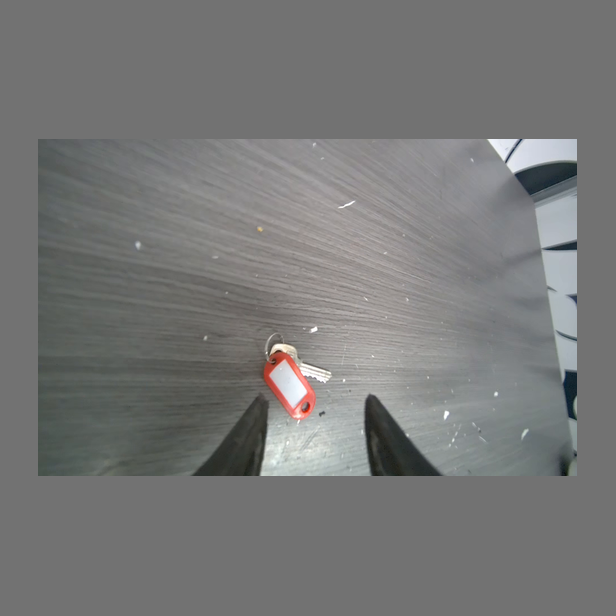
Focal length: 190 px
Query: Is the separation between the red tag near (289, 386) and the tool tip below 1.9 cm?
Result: no
